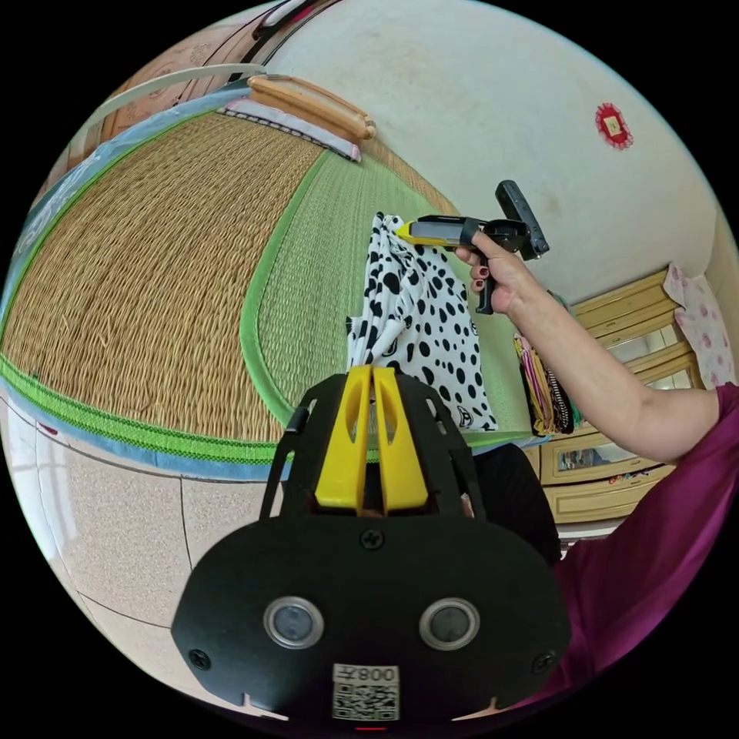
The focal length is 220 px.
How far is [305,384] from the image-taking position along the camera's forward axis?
0.810 ft

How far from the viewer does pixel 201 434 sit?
0.544 ft

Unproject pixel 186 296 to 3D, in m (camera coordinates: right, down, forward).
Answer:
(-0.211, -0.089, 0.183)

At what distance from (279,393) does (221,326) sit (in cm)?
10.3

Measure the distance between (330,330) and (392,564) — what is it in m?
0.29

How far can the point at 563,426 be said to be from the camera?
2.805 ft

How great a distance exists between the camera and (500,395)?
70.7 centimetres

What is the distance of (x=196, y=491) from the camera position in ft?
2.09

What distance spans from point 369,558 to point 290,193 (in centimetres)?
51.9

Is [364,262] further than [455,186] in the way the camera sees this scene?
No

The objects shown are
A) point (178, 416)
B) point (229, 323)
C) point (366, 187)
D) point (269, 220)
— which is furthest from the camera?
point (366, 187)

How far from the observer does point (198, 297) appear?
19.2 centimetres

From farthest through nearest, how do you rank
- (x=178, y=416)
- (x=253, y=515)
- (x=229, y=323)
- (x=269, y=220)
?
(x=253, y=515) > (x=269, y=220) > (x=229, y=323) > (x=178, y=416)

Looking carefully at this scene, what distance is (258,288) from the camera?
0.24m

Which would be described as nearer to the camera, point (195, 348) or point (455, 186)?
point (195, 348)

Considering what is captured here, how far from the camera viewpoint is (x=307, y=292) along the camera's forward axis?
0.29 m

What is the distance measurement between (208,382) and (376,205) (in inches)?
24.66

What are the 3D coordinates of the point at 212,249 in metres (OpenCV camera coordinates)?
(-0.211, -0.164, 0.210)

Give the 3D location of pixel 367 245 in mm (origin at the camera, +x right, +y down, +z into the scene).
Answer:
(-10, -283, 426)

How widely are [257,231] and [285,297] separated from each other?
0.13 meters

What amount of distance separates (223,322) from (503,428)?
79.6 centimetres

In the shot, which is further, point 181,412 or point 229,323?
point 229,323

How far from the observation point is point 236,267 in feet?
0.76
